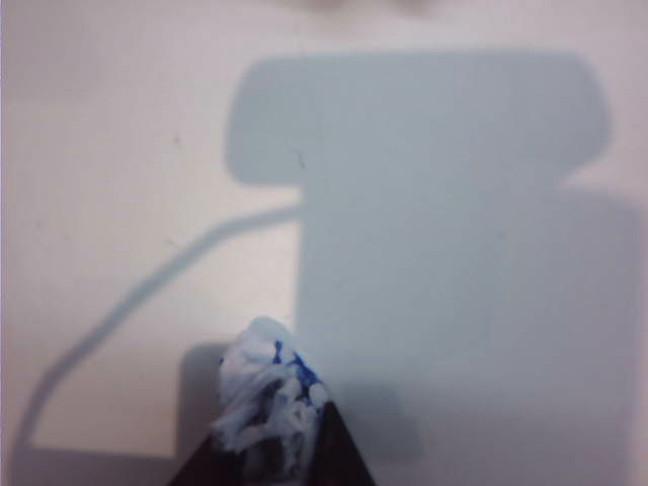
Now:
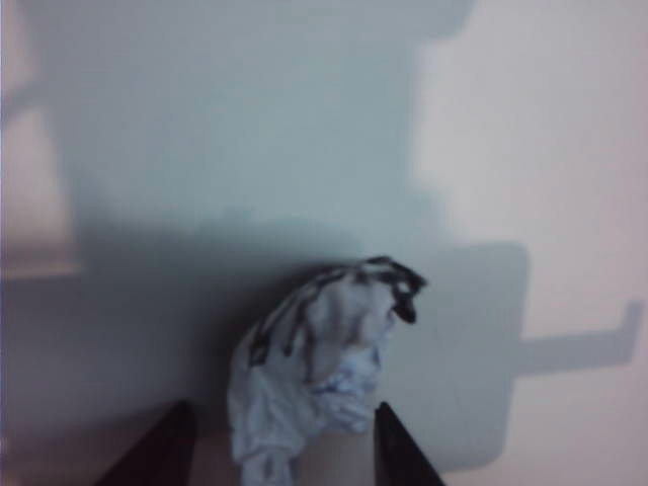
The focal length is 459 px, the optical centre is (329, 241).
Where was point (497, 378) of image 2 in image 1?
out of view
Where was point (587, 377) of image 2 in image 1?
out of view
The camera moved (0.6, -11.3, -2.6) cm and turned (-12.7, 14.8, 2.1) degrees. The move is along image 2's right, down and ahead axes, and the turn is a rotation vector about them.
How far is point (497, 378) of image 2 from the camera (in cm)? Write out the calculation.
Same point in image 1: out of view, so can't triangulate
Estimated depth ≈ 12.1 cm
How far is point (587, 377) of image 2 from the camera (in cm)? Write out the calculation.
Same point in image 1: out of view, so can't triangulate
Estimated depth ≈ 12.6 cm
